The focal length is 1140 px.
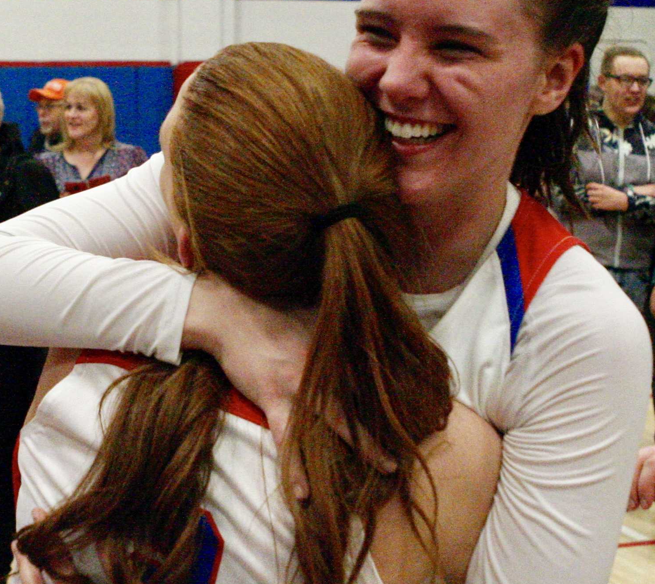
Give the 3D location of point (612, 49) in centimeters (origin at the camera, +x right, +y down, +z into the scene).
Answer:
(126, -107, 492)

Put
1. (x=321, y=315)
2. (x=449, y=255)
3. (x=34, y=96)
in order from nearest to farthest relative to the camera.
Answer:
(x=321, y=315) < (x=449, y=255) < (x=34, y=96)

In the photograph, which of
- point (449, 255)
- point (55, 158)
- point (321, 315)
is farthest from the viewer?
point (55, 158)

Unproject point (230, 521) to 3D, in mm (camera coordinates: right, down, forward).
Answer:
(-85, 202, 1020)

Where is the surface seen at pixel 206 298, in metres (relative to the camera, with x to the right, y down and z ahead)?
(-0.12, 0.01, 1.09)

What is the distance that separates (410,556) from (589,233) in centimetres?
379

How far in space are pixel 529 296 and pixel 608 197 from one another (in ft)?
11.5

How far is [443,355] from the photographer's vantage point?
107 cm

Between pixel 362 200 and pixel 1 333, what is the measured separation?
395mm

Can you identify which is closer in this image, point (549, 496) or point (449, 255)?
point (549, 496)

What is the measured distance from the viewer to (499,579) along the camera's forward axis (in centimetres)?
105

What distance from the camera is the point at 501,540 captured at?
1056mm

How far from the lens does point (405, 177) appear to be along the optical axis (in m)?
1.19

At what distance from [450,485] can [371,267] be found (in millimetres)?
220

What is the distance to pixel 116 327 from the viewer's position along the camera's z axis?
1.08 meters

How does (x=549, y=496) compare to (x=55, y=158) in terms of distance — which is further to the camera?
(x=55, y=158)

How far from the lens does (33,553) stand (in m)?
1.05

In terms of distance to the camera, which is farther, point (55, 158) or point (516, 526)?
point (55, 158)

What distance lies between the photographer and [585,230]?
4.66 m

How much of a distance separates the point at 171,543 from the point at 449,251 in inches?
18.5

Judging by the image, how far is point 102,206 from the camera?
4.27 ft

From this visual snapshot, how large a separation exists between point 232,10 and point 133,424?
9.17 m

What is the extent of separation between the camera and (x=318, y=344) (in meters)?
1.02
